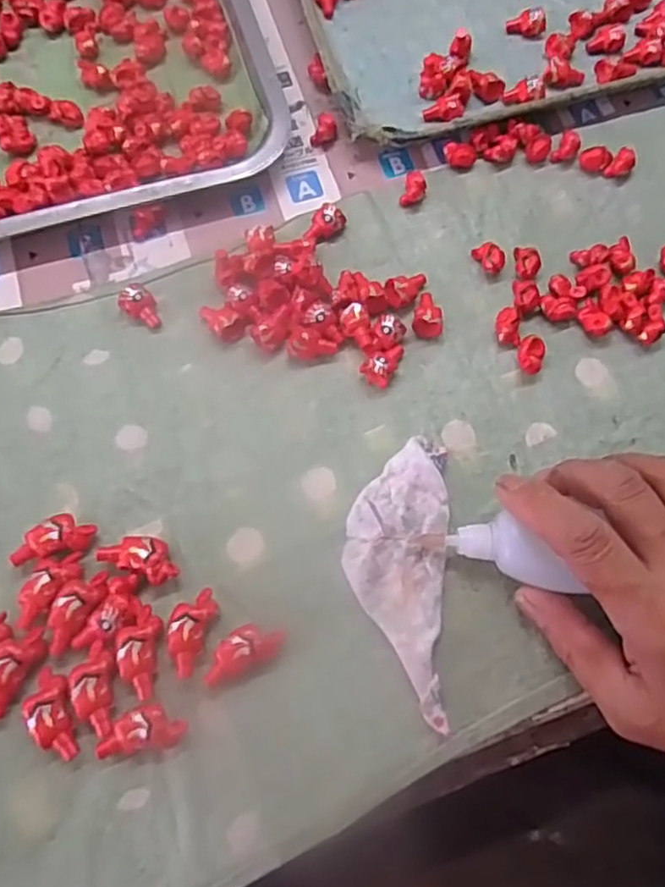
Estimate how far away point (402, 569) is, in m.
0.32
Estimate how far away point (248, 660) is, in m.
0.30
